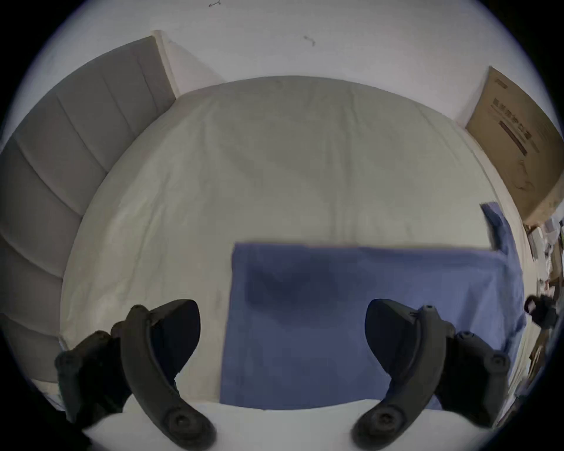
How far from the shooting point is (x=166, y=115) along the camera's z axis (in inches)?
15.11

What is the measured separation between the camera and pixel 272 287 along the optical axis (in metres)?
0.135

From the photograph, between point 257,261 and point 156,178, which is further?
point 156,178

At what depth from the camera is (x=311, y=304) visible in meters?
0.127

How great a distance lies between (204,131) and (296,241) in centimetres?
27.9

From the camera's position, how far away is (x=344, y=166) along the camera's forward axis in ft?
0.652

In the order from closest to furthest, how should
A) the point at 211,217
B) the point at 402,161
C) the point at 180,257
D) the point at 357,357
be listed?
the point at 357,357, the point at 180,257, the point at 211,217, the point at 402,161

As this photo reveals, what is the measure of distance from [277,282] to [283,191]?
0.322ft

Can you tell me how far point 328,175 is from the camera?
0.631 ft

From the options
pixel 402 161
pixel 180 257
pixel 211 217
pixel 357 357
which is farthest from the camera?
pixel 402 161

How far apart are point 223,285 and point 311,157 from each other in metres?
0.185

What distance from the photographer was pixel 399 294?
0.404ft

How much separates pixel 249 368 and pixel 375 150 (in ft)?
1.021

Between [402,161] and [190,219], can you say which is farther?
[402,161]

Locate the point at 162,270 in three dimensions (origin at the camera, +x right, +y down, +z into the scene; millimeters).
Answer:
(-129, 47, 145)

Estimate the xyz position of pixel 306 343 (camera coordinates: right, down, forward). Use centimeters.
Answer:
(1.9, 9.4, 11.2)

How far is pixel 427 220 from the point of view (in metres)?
0.157

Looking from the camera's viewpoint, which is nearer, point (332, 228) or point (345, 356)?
point (345, 356)

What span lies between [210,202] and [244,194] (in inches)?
1.67

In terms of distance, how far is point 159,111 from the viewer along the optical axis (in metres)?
0.417

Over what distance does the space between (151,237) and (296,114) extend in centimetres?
31.6

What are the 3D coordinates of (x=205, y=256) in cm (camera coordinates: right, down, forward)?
(-7.5, 3.0, 15.1)

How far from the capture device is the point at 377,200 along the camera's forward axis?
0.173m
